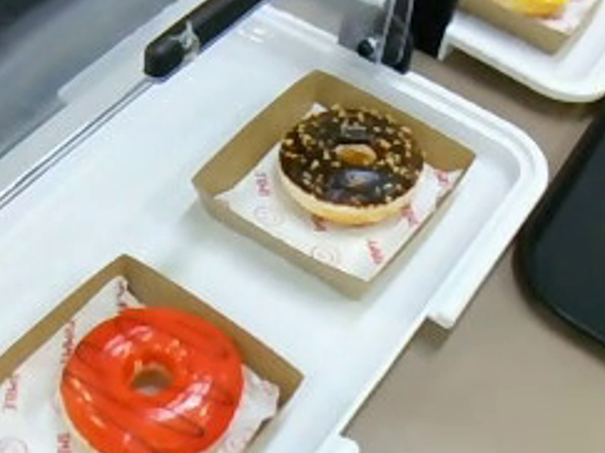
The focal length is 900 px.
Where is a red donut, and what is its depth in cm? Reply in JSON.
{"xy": [153, 379], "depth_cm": 46.9}
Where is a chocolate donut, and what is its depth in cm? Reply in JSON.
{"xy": [347, 165], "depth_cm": 56.4}
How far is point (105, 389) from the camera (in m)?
0.46
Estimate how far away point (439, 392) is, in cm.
51.4
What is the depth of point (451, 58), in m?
0.68
